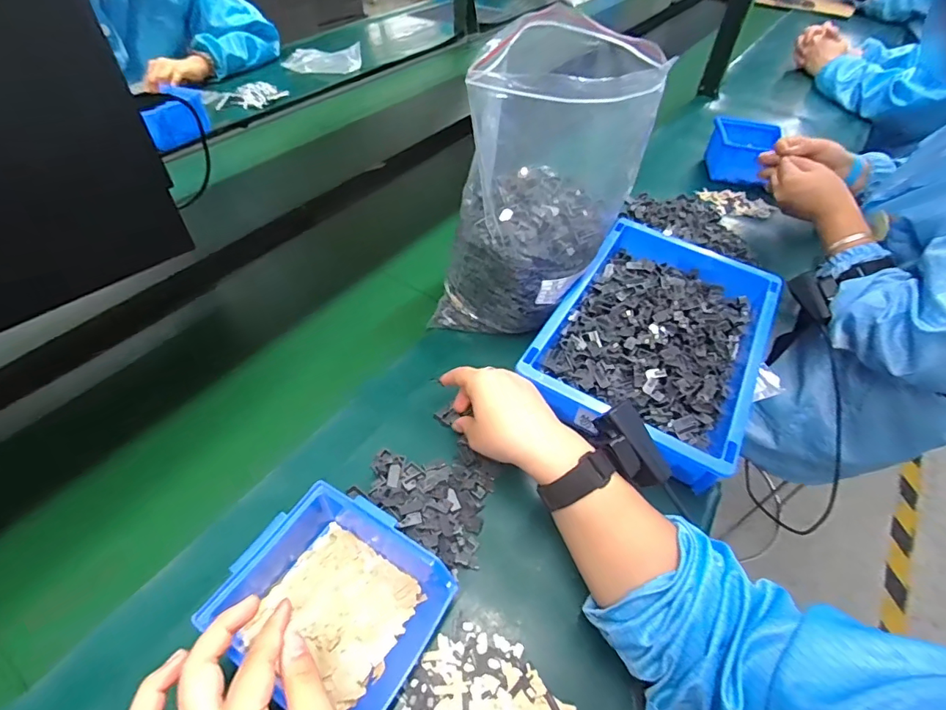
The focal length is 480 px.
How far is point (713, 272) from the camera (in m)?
0.507
